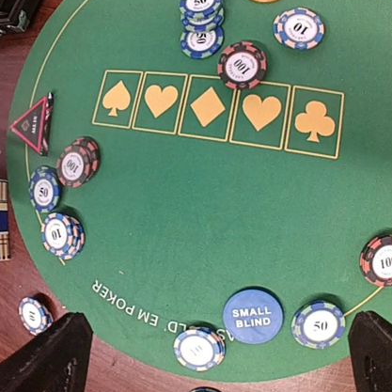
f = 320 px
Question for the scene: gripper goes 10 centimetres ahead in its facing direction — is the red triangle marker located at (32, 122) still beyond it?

Yes

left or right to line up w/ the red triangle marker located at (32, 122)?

left

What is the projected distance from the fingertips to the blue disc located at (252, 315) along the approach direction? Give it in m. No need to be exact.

0.11

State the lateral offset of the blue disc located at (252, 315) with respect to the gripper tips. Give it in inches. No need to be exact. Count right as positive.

1

